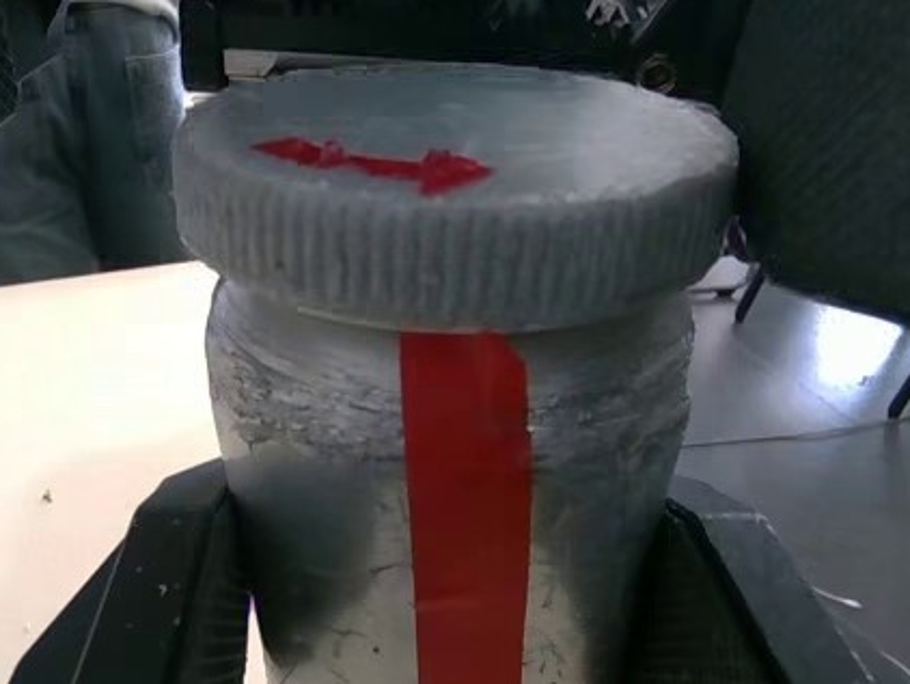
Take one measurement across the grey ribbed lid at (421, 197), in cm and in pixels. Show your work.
True size ≈ 4.2 cm
Edge pixels: (177, 197), (729, 197)
Apparent size = 729 - 177 = 552 px
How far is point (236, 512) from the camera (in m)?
0.083
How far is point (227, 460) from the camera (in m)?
0.080
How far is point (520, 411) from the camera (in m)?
0.063
